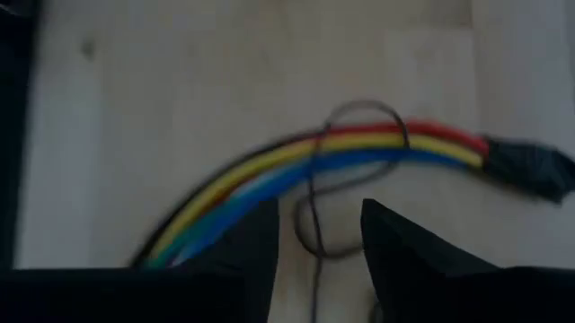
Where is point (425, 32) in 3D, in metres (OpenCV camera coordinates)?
(0.063, -0.061, 0.135)

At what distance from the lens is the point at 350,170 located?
12.8cm

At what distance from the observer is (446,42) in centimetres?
13.4

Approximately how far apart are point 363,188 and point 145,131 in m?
0.10

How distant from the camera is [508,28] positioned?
13.5cm

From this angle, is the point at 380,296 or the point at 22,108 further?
the point at 22,108

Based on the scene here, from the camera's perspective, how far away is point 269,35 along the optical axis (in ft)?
0.45

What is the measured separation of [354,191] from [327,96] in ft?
0.15

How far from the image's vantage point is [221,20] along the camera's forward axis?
0.450 feet

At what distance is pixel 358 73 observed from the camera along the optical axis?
0.13m

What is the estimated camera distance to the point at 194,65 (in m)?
0.14

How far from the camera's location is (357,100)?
0.13 metres

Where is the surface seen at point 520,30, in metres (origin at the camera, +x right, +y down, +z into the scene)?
(0.108, -0.061, 0.134)

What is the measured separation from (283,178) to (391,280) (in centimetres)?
5.9

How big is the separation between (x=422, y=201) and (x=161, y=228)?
0.11m

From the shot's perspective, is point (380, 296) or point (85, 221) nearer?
point (380, 296)
